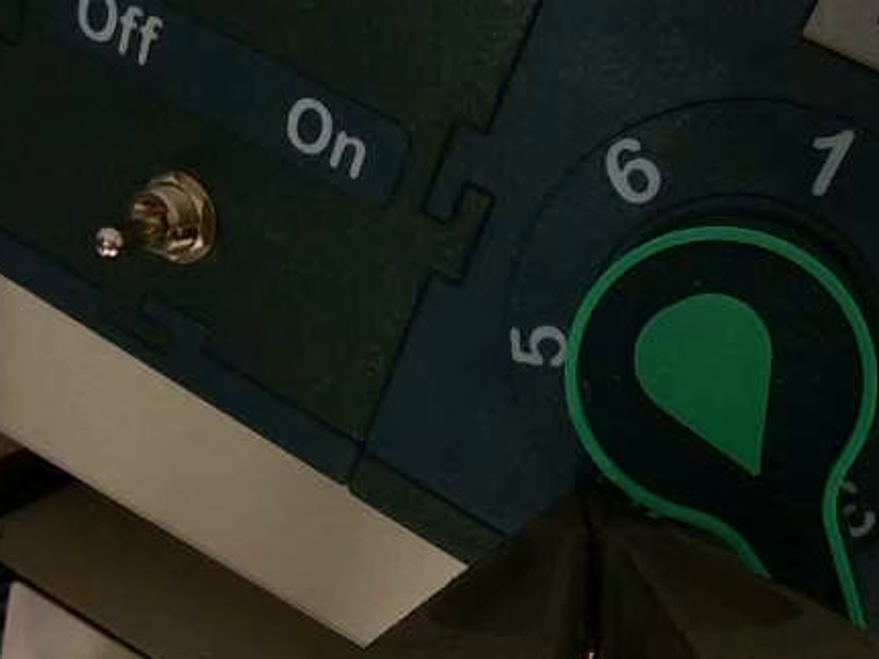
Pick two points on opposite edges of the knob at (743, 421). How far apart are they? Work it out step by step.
Physical span ~ 4.0 cm
Edge pixels: (567, 410), (870, 429)
Span in pixels = sqrt((870 - 567)**2 + (429 - 410)**2) = 304 px
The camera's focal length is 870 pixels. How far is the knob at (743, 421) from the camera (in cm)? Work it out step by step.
Depth = focal length * physical span / span in pixels = 870 * 4.0 / 304 = 11.4 cm
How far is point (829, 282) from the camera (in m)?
0.108
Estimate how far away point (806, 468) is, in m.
0.114
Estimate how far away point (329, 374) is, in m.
0.161
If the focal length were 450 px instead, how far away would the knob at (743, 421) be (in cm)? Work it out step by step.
Depth = focal length * physical span / span in pixels = 450 * 4.0 / 304 = 5.9 cm
